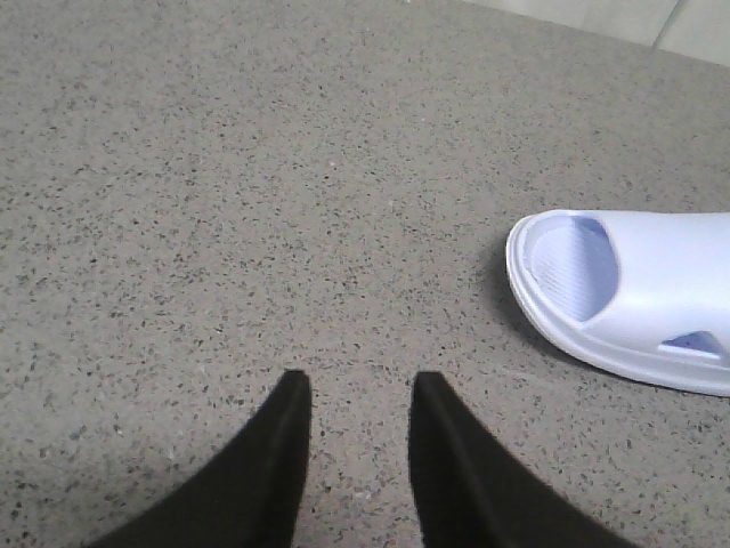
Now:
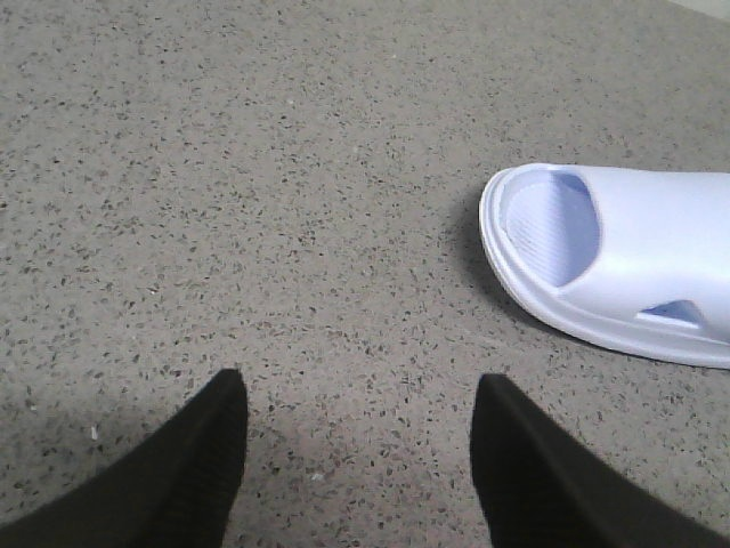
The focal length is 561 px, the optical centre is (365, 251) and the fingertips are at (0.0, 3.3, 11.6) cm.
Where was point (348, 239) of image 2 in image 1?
[387, 282]
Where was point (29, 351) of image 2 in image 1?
[116, 383]
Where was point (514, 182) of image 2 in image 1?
[536, 227]
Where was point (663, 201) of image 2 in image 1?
[678, 240]
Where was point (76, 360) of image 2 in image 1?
[156, 390]
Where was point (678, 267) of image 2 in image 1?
[694, 301]
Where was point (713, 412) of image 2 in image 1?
out of view
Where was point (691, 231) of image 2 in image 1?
[706, 267]
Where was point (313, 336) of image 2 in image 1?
[357, 369]
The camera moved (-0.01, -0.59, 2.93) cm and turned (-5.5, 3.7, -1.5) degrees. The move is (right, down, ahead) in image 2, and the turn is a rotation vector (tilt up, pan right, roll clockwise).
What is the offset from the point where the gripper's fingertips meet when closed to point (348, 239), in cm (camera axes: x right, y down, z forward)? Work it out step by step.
Match in image 1: (387, 282)
Lens distortion: small, but the parallax is too slight for a reliable depth
Estimated depth ≈ 26.1 cm
Right of the camera = (x − centre x) × depth ÷ focal length = (348 − 365) × 26.1 ÷ 561 = -0.8 cm
Down from the camera = (y − centre y) × depth ÷ focal length = (239 − 251) × 26.1 ÷ 561 = -0.6 cm
Offset = (right, down, depth) − fingertips = (-0.8, -0.6, 26.1) − (0.0, 3.3, 11.6) = (-0.8, -3.9, 14.5) cm
Is that point where the fingertips would close? no
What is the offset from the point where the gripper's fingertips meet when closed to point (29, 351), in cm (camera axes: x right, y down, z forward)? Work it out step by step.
Match in image 1: (116, 383)
Lens distortion: small
Without the rotation = (116, 383) rotated by (5.5, -3.7, 1.5) degrees = (73, 323)
Shift in x = 73 − 29 = 44 px
Pixels from centre = 73 − 365 = -292 px
Depth = (focal length × move right − pixels from centre × move ahead) ÷ shift = (561 × (-0.01) − (-292) × 2.93) ÷ 44 = (-5.61 − (-855.56)) ÷ 44 = 849.95 ÷ 44 = 19.3 cm
Right of the camera ≈ -11.4 cm
Down from the camera ≈ 3.4 cm
Offset = (right, down, depth) − fingertips = (-11.4, 3.4, 19.3) − (0.0, 3.3, 11.6) = (-11.4, 0.1, 7.7) cm
Is that point where the fingertips would close? no
